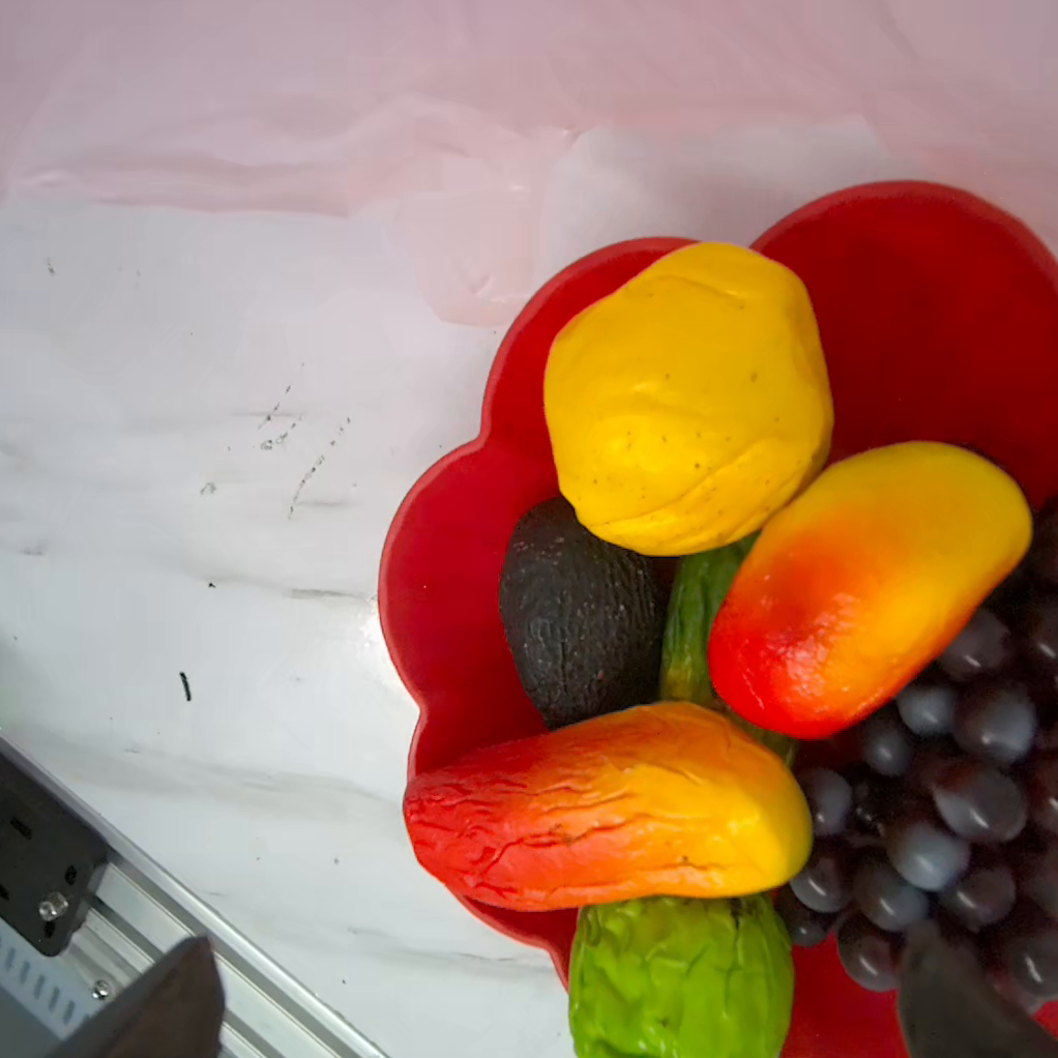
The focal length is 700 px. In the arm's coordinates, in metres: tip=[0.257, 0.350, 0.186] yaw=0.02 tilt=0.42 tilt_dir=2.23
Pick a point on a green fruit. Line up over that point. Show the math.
Green fruit: pixel (679, 1015)
Where the gripper would land: (641, 725)
Gap right in the picture ≈ 0.014 m
Gap up in the picture ≈ -0.065 m
Picture right, in the arm's axes = (cos(yaw), sin(yaw)) = (cos(0.02), sin(0.02)) = (1.000, 0.020)
Picture up, in the arm's axes = (-sin(yaw), cos(yaw)) = (-0.020, 1.000)
Move = gap right × picture right + gap up × picture up = 0.014 × (1.000, 0.020) + (-0.065) × (-0.020, 1.000) = (0.015, -0.065) m
Target = tip + move = (0.257, 0.350) + (0.015, -0.065) = (0.272, 0.285) m
Length of the move = √(0.015² + (-0.065)²) = 0.067 m
Already lined up (within 0.02 m)? 0.067 ≥ 0.02, so no
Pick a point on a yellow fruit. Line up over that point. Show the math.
Yellow fruit: pixel (684, 402)
Where the gripper would land: (641, 725)
Gap right in the picture ≈ 0.012 m
Gap up in the picture ≈ 0.079 m
Picture right, in the arm's axes = (cos(yaw), sin(yaw)) = (cos(0.02), sin(0.02)) = (1.000, 0.020)
Picture up, in the arm's axes = (-sin(yaw), cos(yaw)) = (-0.020, 1.000)
Move = gap right × picture right + gap up × picture up = 0.012 × (1.000, 0.020) + 0.079 × (-0.020, 1.000) = (0.010, 0.079) m
Target = tip + move = (0.257, 0.350) + (0.010, 0.079) = (0.267, 0.429) m
Length of the move = √(0.010² + 0.079²) = 0.080 m
Already lined up (within 0.02 m)? 0.080 ≥ 0.02, so no
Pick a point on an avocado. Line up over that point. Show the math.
Avocado: pixel (576, 616)
Where the gripper would land: (641, 725)
Gap right in the picture ≈ -0.022 m
Gap up in the picture ≈ 0.024 m
Picture right, in the arm's axes = (cos(yaw), sin(yaw)) = (cos(0.02), sin(0.02)) = (1.000, 0.020)
Picture up, in the arm's axes = (-sin(yaw), cos(yaw)) = (-0.020, 1.000)
Move = gap right × picture right + gap up × picture up = -0.022 × (1.000, 0.020) + 0.024 × (-0.020, 1.000) = (-0.022, 0.024) m
Target = tip + move = (0.257, 0.350) + (-0.022, 0.024) = (0.235, 0.374) m
Length of the move = √((-0.022)² + 0.024²) = 0.033 m
Already lined up (within 0.02 m)? 0.033 ≥ 0.02, so no
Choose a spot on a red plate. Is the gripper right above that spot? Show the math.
Red plate: pixel (985, 314)
Where the gripper would land: (641, 725)
Gap right in the picture ≈ 0.086 m
Gap up in the picture ≈ 0.103 m
Picture right, in the arm's axes = (cos(yaw), sin(yaw)) = (cos(0.02), sin(0.02)) = (1.000, 0.020)
Picture up, in the arm's axes = (-sin(yaw), cos(yaw)) = (-0.020, 1.000)
Move = gap right × picture right + gap up × picture up = 0.086 × (1.000, 0.020) + 0.103 × (-0.020, 1.000) = (0.084, 0.105) m
Target = tip + move = (0.257, 0.350) + (0.084, 0.105) = (0.341, 0.455) m
Length of the move = √(0.084² + 0.105²) = 0.134 m
Lined up (within 0.02 m)? 0.134 ≥ 0.02, so no
